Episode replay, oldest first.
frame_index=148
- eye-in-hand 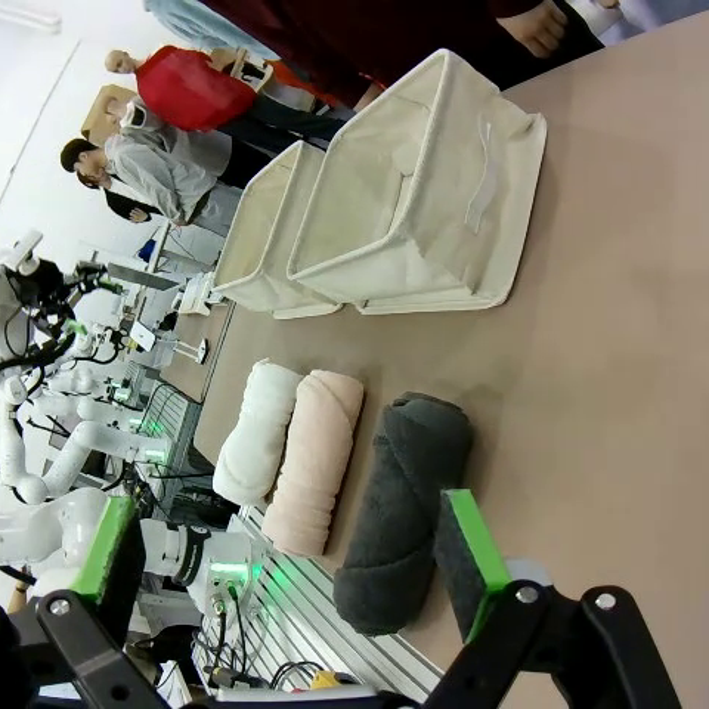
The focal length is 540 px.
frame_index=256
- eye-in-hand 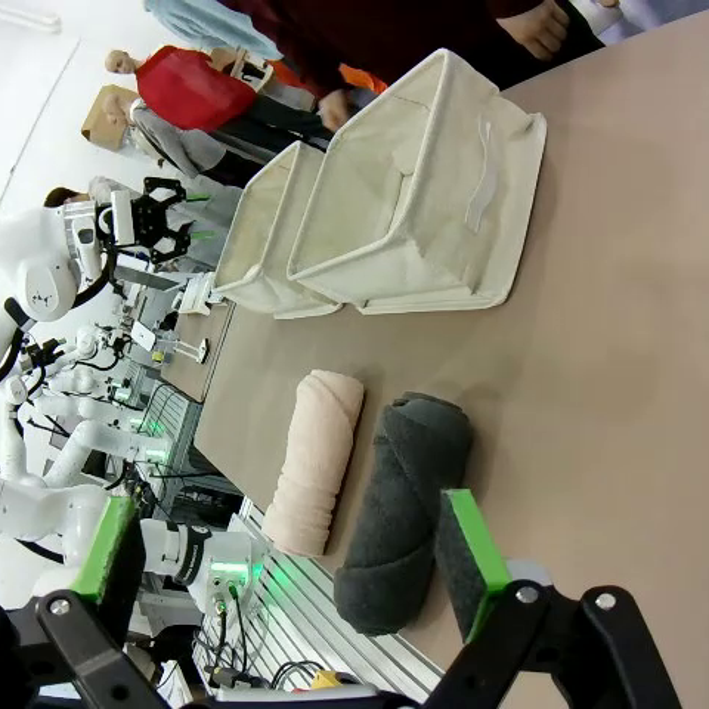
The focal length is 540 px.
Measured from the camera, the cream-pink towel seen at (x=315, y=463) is fifty-nine centimetres away.
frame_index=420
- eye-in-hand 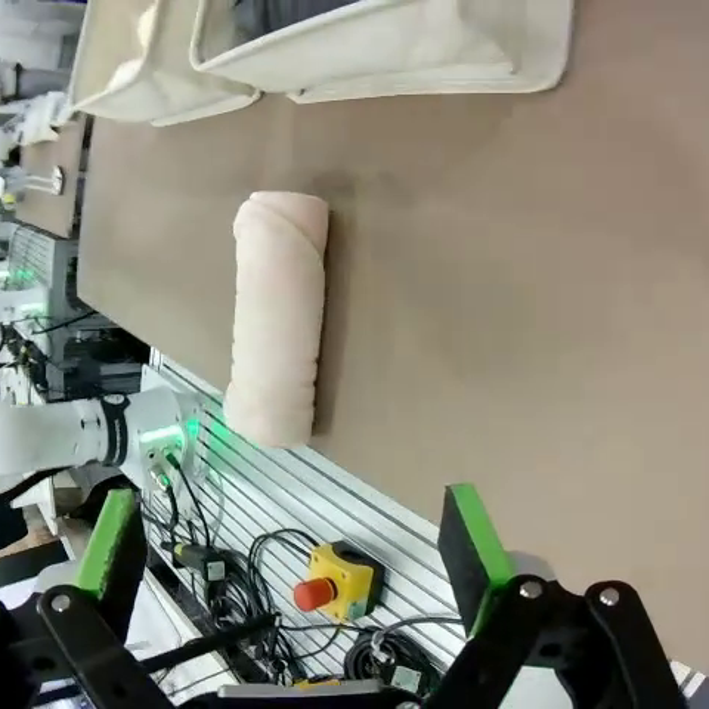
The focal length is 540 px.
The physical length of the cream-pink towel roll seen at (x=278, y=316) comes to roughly twenty-one centimetres.
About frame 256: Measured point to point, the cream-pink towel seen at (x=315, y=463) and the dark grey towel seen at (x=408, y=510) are nineteen centimetres apart.
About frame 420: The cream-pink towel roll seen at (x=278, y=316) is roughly seven centimetres across.
